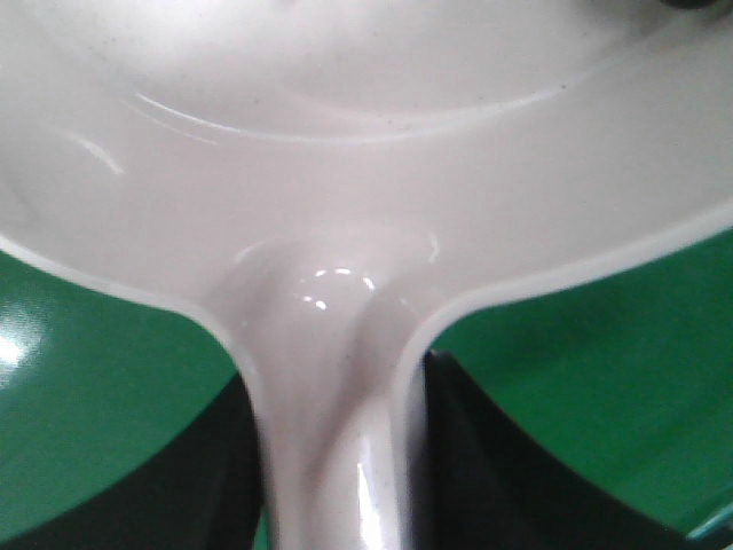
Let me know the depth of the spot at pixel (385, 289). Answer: It's roughly 11.8 centimeters from the lens.
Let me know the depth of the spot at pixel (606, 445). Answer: It's roughly 19.4 centimeters from the lens.
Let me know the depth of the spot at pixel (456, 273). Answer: It's roughly 11.7 centimeters from the lens.
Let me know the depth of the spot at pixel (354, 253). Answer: It's roughly 12.4 centimeters from the lens.
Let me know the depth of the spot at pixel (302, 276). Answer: It's roughly 12.1 centimeters from the lens.
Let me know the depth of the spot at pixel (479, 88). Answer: It's roughly 13.9 centimeters from the lens.
